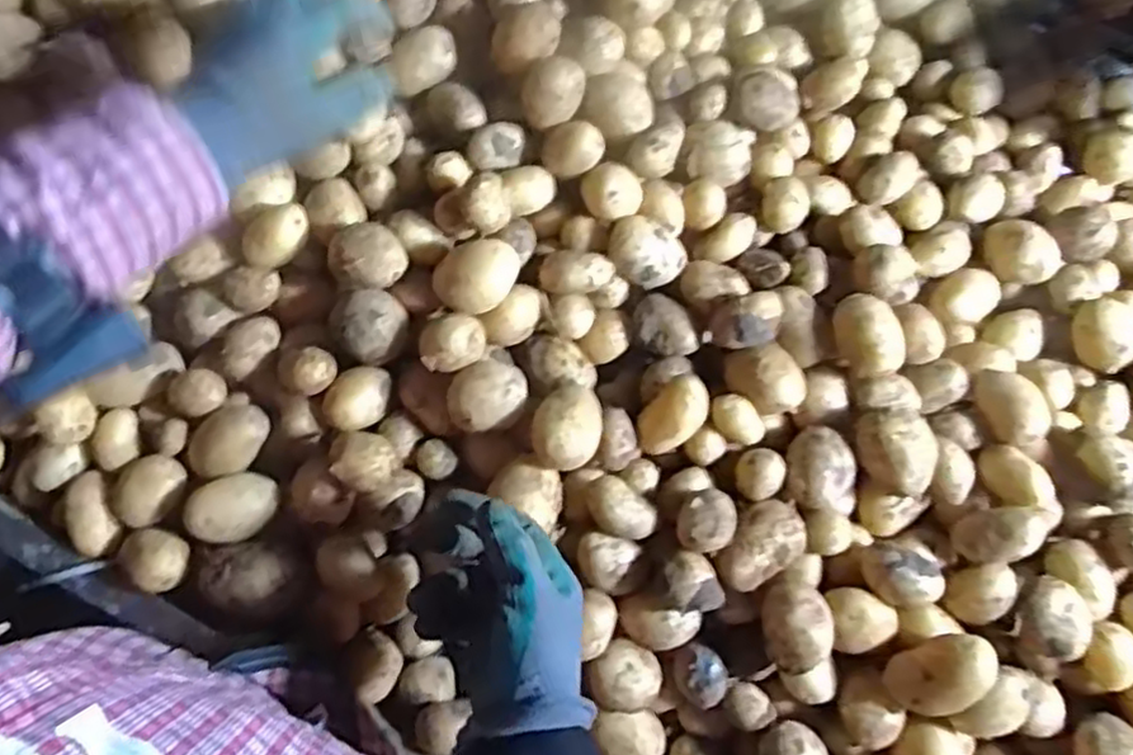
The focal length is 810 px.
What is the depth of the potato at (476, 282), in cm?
57.3
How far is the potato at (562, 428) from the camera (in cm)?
54.8
